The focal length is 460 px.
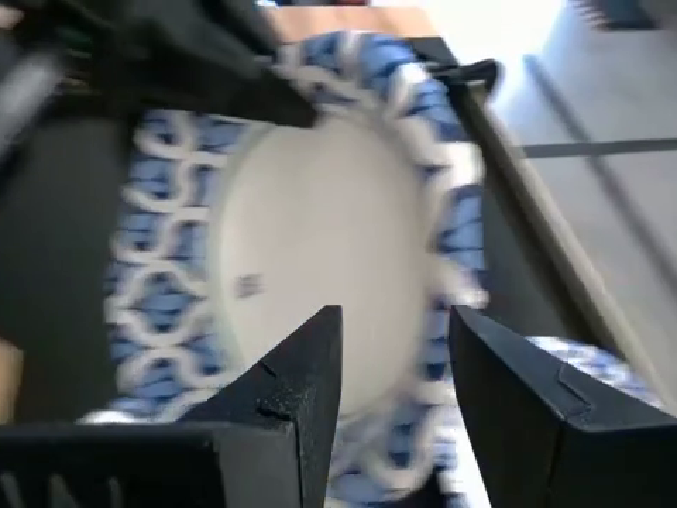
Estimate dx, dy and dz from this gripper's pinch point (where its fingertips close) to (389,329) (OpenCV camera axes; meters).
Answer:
(0.002, 0.009, 0.059)

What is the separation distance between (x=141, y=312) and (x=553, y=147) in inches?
77.81

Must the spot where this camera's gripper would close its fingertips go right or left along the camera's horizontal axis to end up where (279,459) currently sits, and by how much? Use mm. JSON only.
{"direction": "left", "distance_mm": 23}

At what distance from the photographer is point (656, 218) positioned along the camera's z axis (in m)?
1.70

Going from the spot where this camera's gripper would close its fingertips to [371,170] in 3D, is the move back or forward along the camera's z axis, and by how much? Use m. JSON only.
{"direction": "forward", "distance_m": 0.069}

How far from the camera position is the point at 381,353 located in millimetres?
168

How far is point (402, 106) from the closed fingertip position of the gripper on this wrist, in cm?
6.8

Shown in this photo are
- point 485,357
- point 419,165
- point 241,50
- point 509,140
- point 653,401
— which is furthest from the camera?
point 509,140

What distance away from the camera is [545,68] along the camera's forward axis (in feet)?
7.15

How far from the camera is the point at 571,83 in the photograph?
213.8 cm

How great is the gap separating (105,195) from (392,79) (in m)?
0.36

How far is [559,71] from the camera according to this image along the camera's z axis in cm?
218.6

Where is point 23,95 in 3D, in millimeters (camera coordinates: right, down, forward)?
(-92, -46, 138)

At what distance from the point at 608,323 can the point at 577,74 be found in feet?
7.40

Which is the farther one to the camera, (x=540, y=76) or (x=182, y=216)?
(x=540, y=76)

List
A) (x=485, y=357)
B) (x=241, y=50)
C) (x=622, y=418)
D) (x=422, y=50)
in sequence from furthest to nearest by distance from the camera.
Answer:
(x=422, y=50), (x=241, y=50), (x=485, y=357), (x=622, y=418)

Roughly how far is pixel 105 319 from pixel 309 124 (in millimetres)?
263

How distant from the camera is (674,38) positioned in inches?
98.01

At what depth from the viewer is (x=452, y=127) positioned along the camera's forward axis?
126mm

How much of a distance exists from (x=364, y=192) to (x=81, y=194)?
1.119 feet

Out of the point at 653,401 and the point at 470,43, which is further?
the point at 470,43

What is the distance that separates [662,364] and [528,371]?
1635 millimetres

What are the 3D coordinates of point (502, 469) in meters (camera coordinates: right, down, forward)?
(0.028, 0.036, 0.075)

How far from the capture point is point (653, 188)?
1.79 metres

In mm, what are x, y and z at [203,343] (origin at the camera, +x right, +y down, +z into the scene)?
(-65, 44, 226)

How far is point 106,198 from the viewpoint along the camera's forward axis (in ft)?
1.38

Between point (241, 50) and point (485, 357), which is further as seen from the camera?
point (241, 50)
